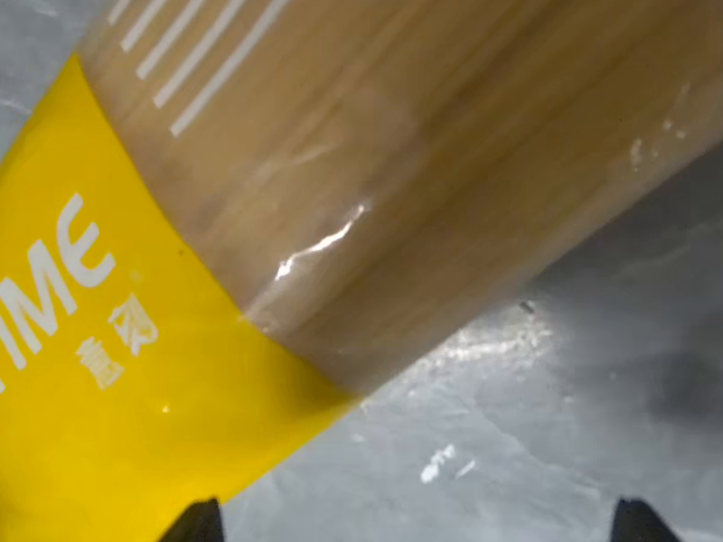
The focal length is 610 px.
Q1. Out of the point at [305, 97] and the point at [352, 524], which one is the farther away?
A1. Checking the point at [305, 97] against the point at [352, 524], the farther from the camera turns out to be the point at [352, 524].

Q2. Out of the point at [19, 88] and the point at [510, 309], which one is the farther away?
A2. Checking the point at [19, 88] against the point at [510, 309], the farther from the camera turns out to be the point at [19, 88].

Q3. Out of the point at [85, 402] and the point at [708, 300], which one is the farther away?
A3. Checking the point at [85, 402] against the point at [708, 300], the farther from the camera turns out to be the point at [85, 402].

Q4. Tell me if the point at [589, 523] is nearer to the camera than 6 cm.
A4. No

